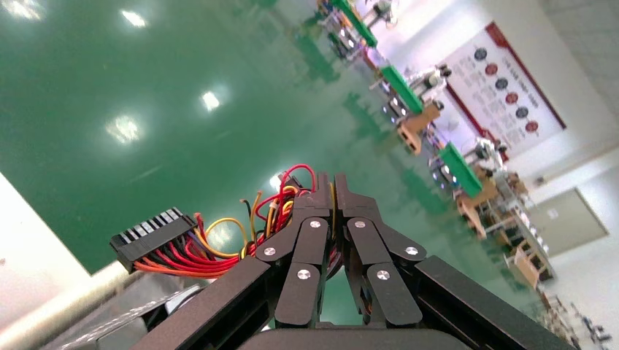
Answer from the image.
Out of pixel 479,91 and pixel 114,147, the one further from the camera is pixel 479,91.
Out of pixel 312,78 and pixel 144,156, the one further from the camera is pixel 312,78.
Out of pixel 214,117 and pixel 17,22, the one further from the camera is pixel 214,117.
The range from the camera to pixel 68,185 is 136 centimeters.
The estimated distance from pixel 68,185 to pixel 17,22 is 95 centimeters.
